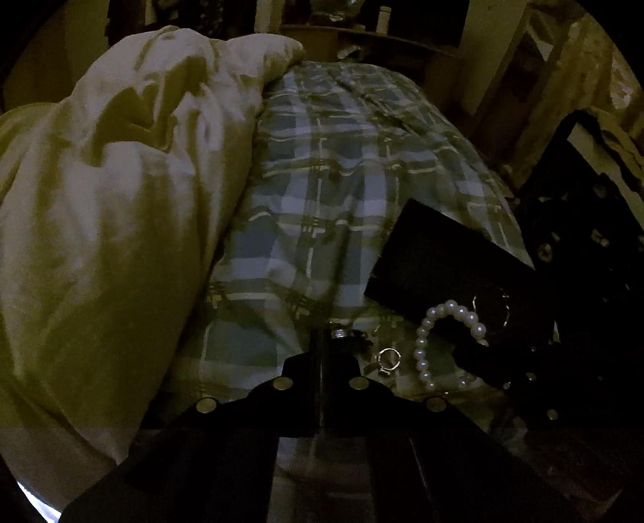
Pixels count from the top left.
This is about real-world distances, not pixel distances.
dist the spot at pixel (x=484, y=97) to the spot at pixel (x=331, y=240): 181.9 cm
the spot at pixel (x=349, y=188) camera distance: 25.0 cm
Euclidean distance the spot at pixel (x=163, y=412) to the spot at pixel (x=149, y=192): 17.3 cm
the spot at pixel (x=331, y=240) depth value: 21.9 cm
depth order the spot at pixel (x=484, y=97) vs the spot at pixel (x=163, y=412) - farther: The spot at pixel (x=484, y=97)
estimated depth of the spot at pixel (x=149, y=192): 13.3 cm
